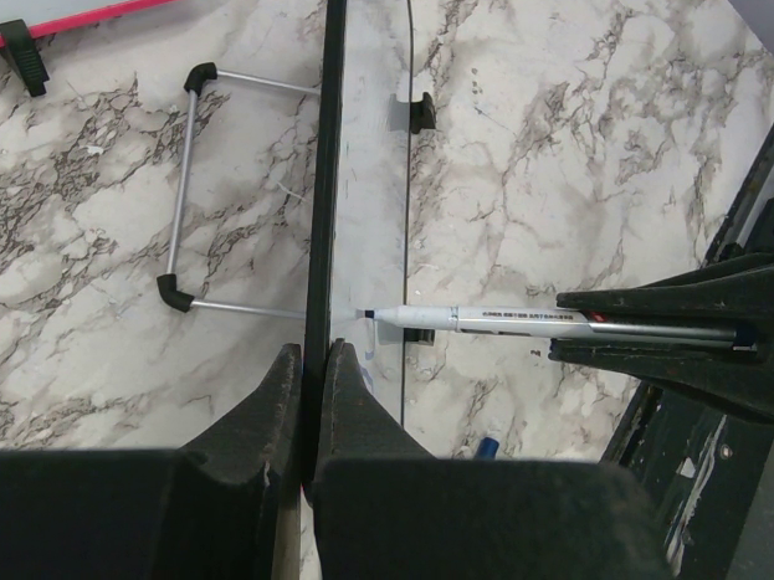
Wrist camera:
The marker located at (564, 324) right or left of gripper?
right
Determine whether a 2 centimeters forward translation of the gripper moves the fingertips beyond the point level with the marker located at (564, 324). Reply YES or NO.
NO
